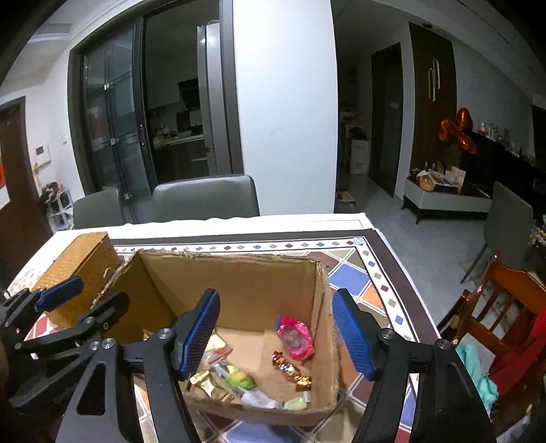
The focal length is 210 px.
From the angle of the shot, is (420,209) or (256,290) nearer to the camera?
(256,290)

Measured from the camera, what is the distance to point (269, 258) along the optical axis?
8.39 inches

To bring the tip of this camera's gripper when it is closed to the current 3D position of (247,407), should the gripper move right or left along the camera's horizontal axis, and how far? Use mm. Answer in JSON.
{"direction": "left", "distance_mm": 18}

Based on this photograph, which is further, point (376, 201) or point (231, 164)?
point (376, 201)

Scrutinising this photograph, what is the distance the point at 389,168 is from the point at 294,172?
6.387 feet

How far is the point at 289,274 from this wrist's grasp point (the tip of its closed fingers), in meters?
0.090

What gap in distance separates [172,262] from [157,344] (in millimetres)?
185

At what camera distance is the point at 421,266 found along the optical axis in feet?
4.485

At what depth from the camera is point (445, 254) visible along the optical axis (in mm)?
1449

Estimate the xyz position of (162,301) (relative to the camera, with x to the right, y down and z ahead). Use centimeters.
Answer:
(-17.3, 10.1, 27.6)

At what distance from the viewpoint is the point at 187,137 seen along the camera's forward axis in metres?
2.979

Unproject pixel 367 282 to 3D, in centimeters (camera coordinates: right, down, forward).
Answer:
(17.3, 9.1, 36.6)

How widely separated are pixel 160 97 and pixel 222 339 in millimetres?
3891

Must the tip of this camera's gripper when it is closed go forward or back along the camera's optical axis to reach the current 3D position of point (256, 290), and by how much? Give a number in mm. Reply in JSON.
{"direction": "forward", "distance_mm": 108}

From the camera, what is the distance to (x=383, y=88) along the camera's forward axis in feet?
7.184

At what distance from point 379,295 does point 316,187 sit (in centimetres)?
109.5

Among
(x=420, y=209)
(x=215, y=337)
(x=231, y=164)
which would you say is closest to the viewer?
(x=215, y=337)

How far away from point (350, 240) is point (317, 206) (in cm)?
96.2

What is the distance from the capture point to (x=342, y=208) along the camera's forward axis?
69.25 inches

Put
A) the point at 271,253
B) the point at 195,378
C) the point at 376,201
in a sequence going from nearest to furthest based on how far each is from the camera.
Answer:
1. the point at 195,378
2. the point at 271,253
3. the point at 376,201

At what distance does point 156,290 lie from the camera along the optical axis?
26.4 cm

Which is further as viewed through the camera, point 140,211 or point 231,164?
point 140,211

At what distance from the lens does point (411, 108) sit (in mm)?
1626

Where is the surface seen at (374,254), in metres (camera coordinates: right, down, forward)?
(0.221, 0.044, 0.438)

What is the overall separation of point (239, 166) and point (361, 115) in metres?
2.879

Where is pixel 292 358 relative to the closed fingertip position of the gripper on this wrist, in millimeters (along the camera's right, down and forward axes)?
(20, 121, 105)

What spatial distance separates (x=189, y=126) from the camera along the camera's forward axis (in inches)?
122.10
